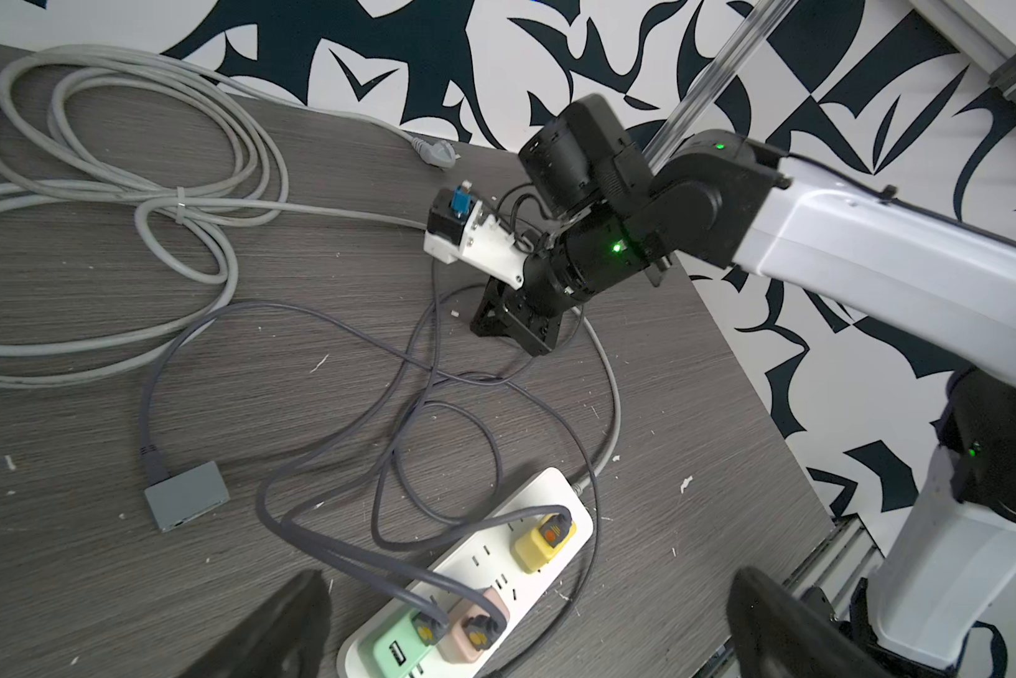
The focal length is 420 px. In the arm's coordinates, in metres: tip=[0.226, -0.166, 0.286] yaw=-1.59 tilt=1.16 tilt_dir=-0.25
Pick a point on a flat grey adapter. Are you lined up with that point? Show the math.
Flat grey adapter: pixel (186, 494)
Where the gripper would land if it went straight down: (342, 654)
Offset right in the image ≈ -0.119 m
Offset up in the image ≈ 0.080 m
Image right, in the arm's axes = (cos(yaw), sin(yaw)) = (cos(-1.59), sin(-1.59)) = (-0.019, -1.000)
Image up, in the arm's axes = (-sin(yaw), cos(yaw)) = (1.000, -0.019)
Move = offset right · image right + offset up · image up = -0.119 · (-0.019, -1.000) + 0.080 · (1.000, -0.019) = (0.082, 0.117) m
Target = tip + move = (0.226, -0.166) + (0.082, 0.117) = (0.308, -0.049) m
Distance to move = √(0.082² + 0.117²) = 0.143 m
Lined up (within 0.02 m)? 0.143 ≥ 0.02, so no
